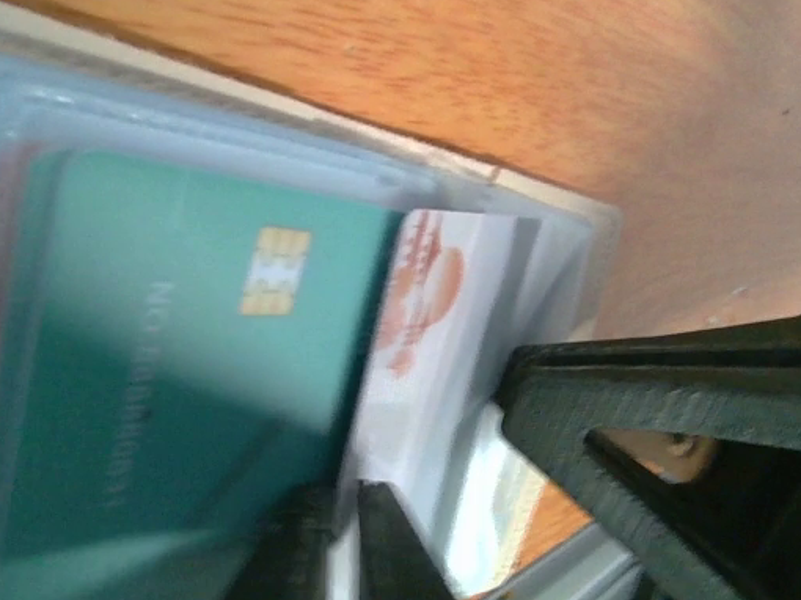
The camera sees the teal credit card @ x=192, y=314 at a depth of 71 millimeters.
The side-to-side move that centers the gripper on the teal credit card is 17 millimeters to the left.
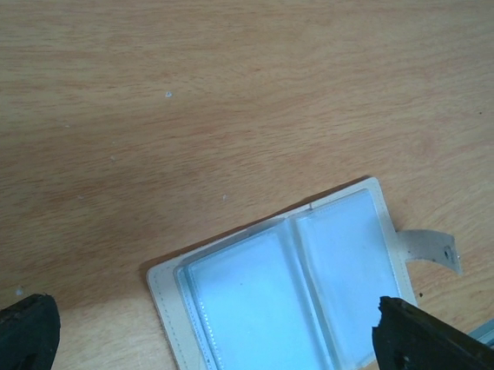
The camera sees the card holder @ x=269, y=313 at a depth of 179 millimeters.
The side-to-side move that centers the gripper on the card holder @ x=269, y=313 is 28 millimeters to the right.
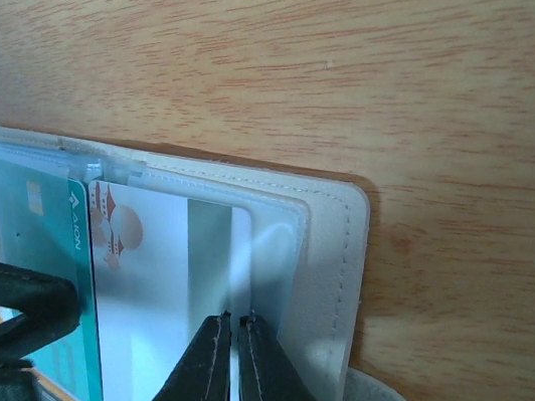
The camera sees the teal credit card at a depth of 129 millimeters.
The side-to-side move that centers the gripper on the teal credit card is 64 millimeters to the left.
